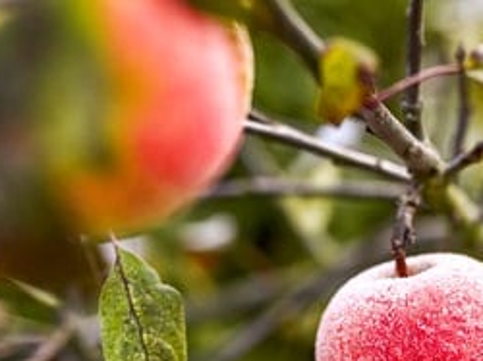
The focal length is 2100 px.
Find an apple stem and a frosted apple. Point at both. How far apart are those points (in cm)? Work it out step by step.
Apple stem: pixel (404, 228), depth ≈ 66.7 cm
Frosted apple: pixel (424, 352), depth ≈ 66.0 cm
Offset in the image plane ≈ 3.9 cm
Depth offset = 66.7 - 66.0 = 0.7 cm
Distance = √(offset in the image plane² + depth offset²) = √(3.9² + 0.7²) = 4.0 cm
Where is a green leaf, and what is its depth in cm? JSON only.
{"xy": [143, 350], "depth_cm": 64.1}
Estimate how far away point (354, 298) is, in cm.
67.8
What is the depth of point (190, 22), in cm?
54.5
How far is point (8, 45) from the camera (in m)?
0.493
